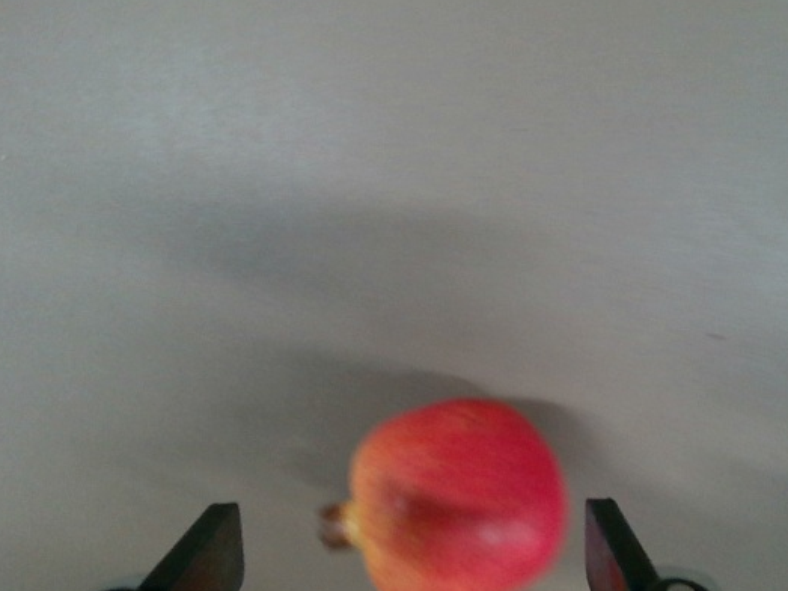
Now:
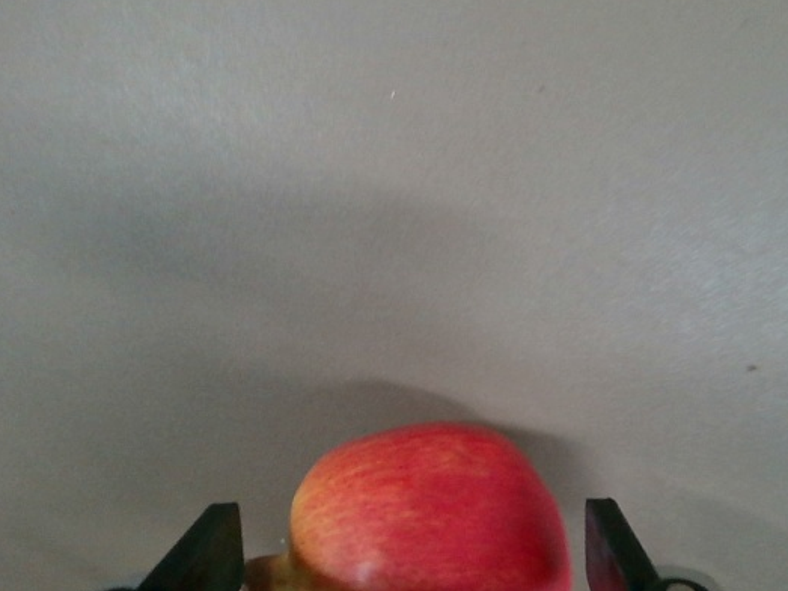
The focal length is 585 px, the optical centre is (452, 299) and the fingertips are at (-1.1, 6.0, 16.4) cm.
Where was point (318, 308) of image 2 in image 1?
[358, 305]
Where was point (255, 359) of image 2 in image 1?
[310, 348]
